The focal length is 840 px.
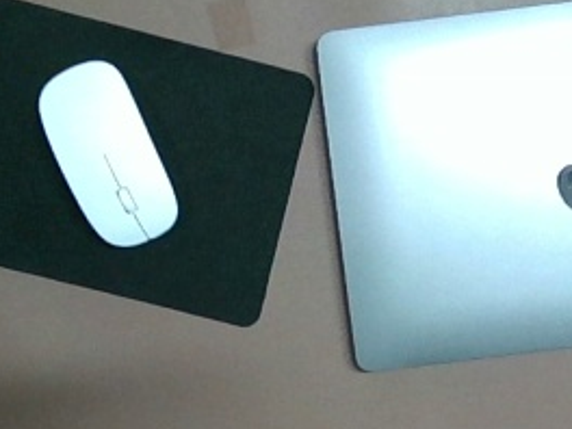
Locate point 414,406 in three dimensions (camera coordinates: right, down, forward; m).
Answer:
(0.084, 0.125, 0.533)

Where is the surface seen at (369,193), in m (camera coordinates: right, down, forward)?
(0.052, -0.012, 0.526)

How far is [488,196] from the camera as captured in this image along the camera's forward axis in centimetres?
52.3

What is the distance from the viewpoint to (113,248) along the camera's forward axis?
539 mm

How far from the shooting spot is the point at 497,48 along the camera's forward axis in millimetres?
522

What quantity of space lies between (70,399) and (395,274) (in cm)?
22.6

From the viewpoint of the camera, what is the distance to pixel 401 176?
0.53 metres

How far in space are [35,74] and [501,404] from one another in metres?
0.36

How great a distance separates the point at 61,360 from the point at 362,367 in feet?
0.64

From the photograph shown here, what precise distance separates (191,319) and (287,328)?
6.1cm

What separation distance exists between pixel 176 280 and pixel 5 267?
108 mm

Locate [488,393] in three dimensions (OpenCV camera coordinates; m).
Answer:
(0.132, 0.116, 0.531)

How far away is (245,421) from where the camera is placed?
0.54 m

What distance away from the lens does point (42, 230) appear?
1.773 ft

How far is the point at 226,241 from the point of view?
536mm

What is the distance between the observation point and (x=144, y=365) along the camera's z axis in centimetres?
54.0

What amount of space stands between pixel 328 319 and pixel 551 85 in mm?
199

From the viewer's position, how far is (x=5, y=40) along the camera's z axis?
0.54 m
